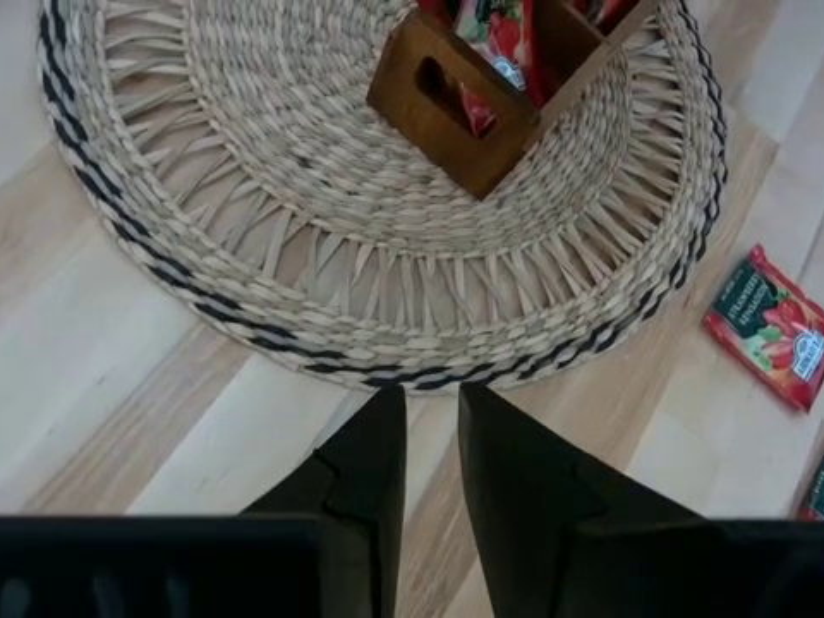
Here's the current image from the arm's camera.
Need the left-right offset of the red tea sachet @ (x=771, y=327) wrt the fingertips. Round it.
right 20 cm
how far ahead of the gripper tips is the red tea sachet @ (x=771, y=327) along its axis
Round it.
19 cm
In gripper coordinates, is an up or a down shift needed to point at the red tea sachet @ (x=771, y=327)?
down
